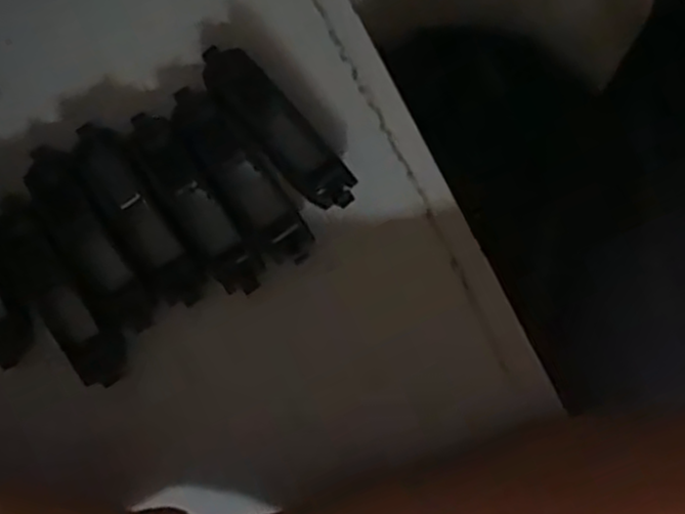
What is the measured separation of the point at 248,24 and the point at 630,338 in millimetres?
258

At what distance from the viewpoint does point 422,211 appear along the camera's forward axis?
0.29m

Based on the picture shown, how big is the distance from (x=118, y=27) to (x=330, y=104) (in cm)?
8.5

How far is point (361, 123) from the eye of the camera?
295 millimetres

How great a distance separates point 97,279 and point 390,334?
0.10m

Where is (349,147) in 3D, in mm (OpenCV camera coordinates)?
(3, -39, 292)

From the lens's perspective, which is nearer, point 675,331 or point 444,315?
point 444,315

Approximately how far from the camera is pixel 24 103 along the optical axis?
0.989 feet

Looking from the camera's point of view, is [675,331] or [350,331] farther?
[675,331]

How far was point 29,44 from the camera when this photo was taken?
0.30m

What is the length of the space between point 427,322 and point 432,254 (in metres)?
0.02

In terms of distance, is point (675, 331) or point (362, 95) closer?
point (362, 95)

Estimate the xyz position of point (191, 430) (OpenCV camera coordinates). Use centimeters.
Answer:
(-5.2, 6.0, 28.3)

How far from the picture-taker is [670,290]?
0.43 meters

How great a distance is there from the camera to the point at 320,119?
29.5 cm

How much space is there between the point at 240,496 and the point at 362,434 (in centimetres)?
4.6

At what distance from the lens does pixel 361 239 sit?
0.957ft

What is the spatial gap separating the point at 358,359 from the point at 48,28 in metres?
0.17

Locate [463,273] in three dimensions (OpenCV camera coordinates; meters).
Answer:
(0.042, 0.006, 0.286)

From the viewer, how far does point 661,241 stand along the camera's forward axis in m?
0.43

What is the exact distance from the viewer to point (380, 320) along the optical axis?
0.29 m
